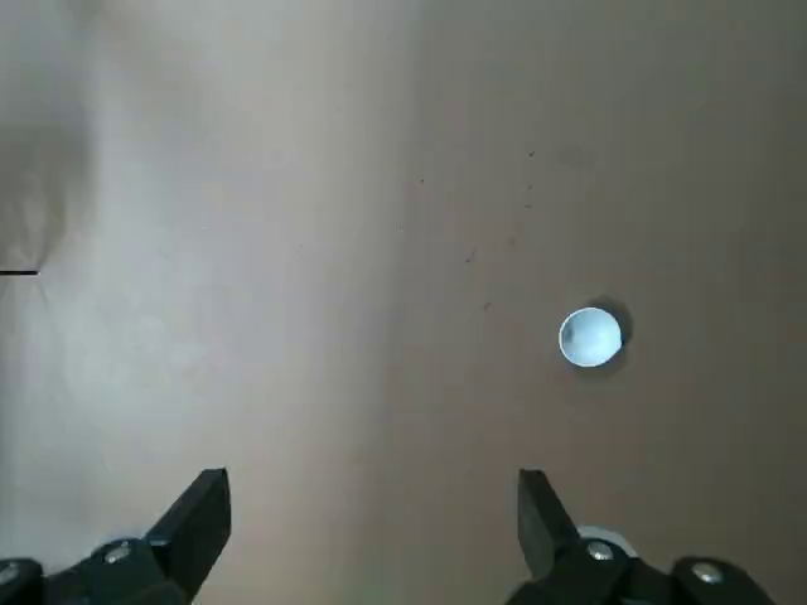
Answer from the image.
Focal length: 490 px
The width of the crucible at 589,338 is 7 cm.
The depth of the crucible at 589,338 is 54 cm.
